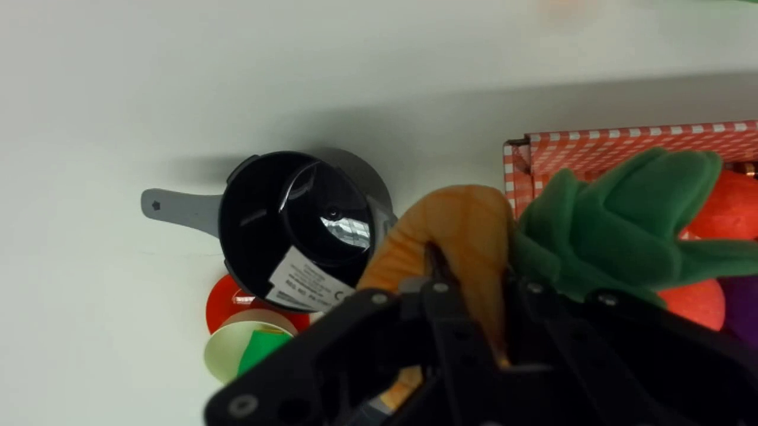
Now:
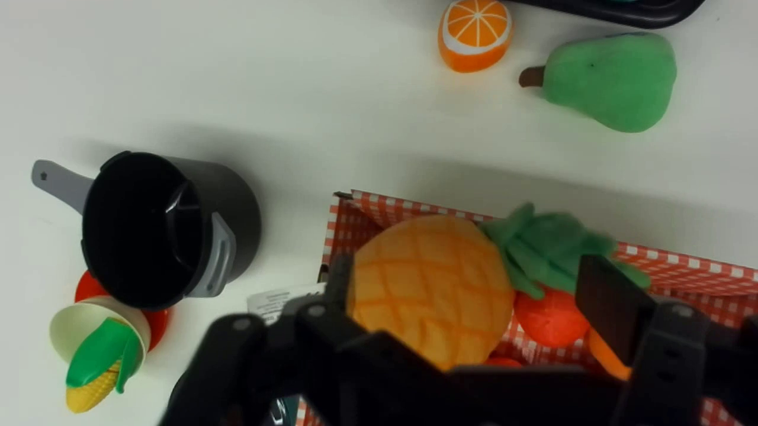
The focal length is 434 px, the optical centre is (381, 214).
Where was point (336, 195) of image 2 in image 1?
[508, 144]
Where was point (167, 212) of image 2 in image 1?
[280, 211]
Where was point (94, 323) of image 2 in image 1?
[241, 340]
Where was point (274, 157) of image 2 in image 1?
[378, 127]
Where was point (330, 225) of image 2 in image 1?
[508, 177]
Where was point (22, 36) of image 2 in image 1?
[62, 66]
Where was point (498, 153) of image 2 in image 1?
[623, 63]
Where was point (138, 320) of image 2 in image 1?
[287, 326]
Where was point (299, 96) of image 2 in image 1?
[391, 55]
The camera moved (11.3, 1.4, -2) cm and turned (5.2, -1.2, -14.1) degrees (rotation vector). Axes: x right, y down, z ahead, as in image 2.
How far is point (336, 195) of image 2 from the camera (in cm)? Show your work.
Same point in image 1: (508, 144)
Lens distortion: small
Without the rotation = (508, 144) rotated by (-5.2, 1.2, 14.1) degrees = (525, 217)
Parallax in x = 525 − 336 = 189 px
Pixels from centre = 525 − 381 = 144 px
Depth = (focal length × move right − pixels from centre × move ahead) / parallax = (434 × 11.3 − 144 × (-2)) / 189 = (4904.2 − (-288)) / 189 = 5192.2 / 189 = 27.5 cm
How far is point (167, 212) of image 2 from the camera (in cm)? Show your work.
Same point in image 1: (280, 211)
Lens distortion: small
Without the rotation = (280, 211) rotated by (-5.2, 1.2, 14.1) degrees = (288, 227)
Parallax in x = 288 − 167 = 121 px
Pixels from centre = 288 − 381 = -93 px
Depth = (focal length × move right − pixels from centre × move ahead) / parallax = (434 × 11.3 − (-93) × (-2)) / 121 = (4904.2 − 186) / 121 = 4718.2 / 121 = 39.0 cm
